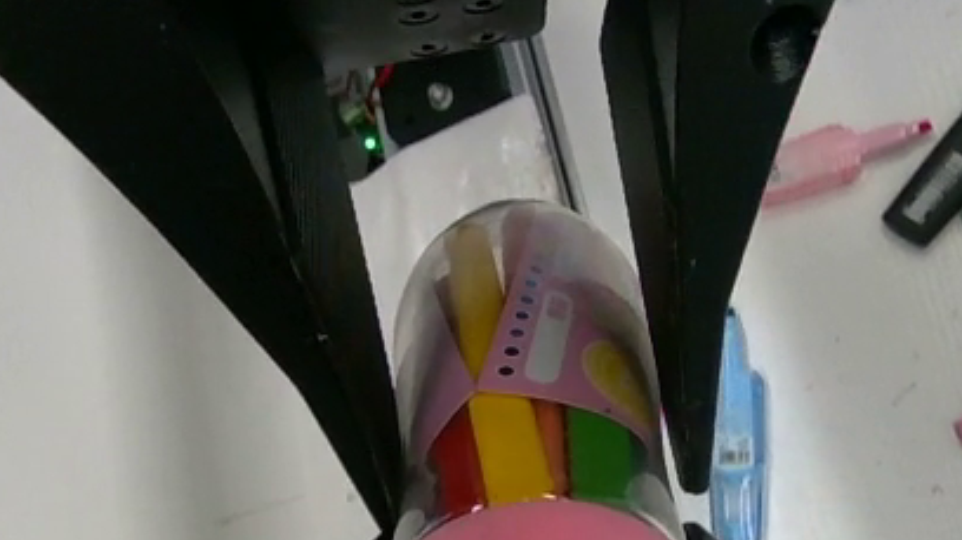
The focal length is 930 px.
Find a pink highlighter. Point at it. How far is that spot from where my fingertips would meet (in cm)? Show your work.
Where the fingertips would meet: pixel (544, 515), depth: about 14.9 cm
Pink highlighter: pixel (826, 159), depth: about 41.1 cm
Ahead = object depth - fingertip depth = 41.1 - 14.9 = 26.2 cm
Right of the fingertips: about 12.2 cm
Down from the fingertips: about -12.6 cm
Total distance = sqrt(ahead^2 + right^2 + down^2) = sqrt(26.2^2 + 12.2^2 + (-12.6)^2) = 31.5 cm
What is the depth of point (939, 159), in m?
0.392
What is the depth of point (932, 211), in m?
0.390
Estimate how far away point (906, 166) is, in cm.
40.8
